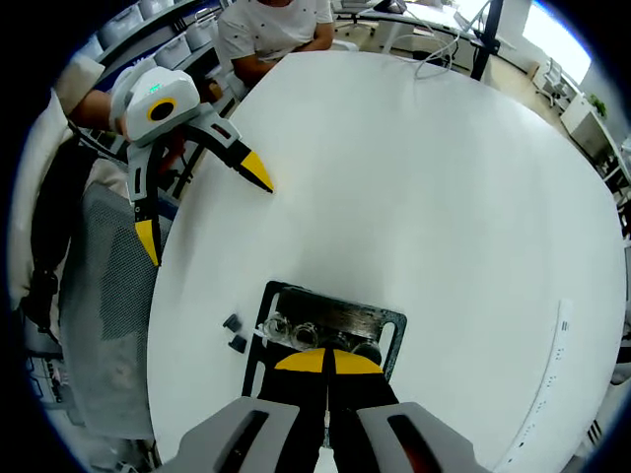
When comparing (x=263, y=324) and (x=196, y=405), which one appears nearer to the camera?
(x=263, y=324)

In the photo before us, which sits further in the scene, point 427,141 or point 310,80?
point 310,80

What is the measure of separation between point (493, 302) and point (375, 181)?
0.608 feet

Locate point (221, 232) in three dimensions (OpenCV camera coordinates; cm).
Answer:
(-12.1, -2.0, 22.3)

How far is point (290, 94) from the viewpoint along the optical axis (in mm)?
278

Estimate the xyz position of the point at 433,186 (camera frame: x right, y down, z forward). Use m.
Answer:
(0.121, -0.069, 0.203)

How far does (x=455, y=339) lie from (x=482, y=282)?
0.215ft

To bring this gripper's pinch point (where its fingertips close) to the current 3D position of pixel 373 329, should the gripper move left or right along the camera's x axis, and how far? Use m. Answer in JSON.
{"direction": "right", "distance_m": 0.031}

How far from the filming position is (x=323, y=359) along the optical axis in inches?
3.65

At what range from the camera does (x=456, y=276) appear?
0.176 m

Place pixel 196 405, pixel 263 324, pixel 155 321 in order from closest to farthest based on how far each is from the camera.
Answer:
pixel 263 324
pixel 196 405
pixel 155 321

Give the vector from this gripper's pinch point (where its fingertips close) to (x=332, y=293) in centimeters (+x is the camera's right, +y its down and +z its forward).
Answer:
(0.4, -2.1, 6.4)

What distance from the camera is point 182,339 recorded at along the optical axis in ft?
0.644

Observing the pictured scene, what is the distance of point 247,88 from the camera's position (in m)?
0.599

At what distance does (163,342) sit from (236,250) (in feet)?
0.575

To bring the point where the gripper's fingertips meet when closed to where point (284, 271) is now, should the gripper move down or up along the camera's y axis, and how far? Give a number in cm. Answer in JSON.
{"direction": "up", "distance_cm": 4.0}

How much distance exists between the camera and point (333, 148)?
0.232 meters

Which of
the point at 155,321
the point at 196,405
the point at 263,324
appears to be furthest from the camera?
the point at 155,321

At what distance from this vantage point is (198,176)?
25.5 centimetres

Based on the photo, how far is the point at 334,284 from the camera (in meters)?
0.191

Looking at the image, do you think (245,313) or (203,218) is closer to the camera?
(245,313)

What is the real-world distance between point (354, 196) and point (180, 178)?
1.373m

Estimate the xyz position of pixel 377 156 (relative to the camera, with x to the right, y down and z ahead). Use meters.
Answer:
(0.061, -0.108, 0.221)

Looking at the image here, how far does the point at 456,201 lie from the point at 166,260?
1.228 ft

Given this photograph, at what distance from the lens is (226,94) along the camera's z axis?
1267 mm

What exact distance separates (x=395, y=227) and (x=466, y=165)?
0.458 feet

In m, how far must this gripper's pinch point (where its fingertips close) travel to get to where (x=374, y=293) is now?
0.075
